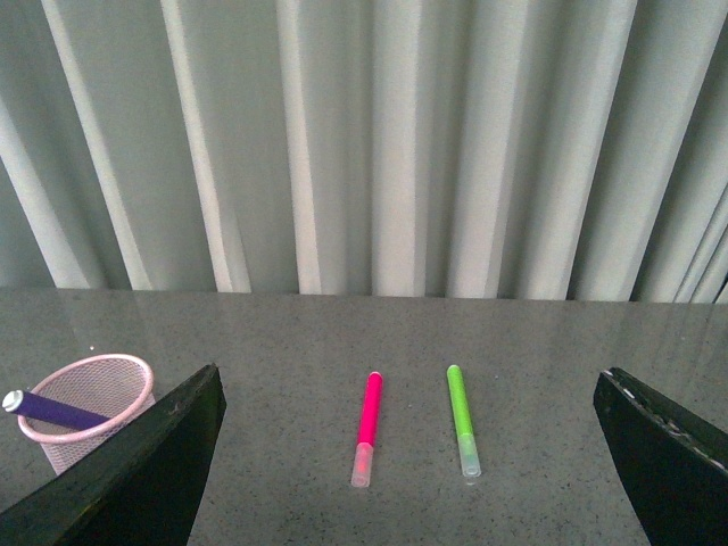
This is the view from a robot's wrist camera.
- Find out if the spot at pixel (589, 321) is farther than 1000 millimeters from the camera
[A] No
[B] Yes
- A
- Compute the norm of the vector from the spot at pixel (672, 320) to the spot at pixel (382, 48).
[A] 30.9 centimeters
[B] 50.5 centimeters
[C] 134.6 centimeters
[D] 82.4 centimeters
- B
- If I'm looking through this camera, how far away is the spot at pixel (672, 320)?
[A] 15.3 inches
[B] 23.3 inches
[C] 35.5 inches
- B
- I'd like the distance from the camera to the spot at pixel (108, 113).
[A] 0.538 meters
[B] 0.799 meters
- A
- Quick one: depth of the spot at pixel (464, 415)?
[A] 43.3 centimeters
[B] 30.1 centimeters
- A
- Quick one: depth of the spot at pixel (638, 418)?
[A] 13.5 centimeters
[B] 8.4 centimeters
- B
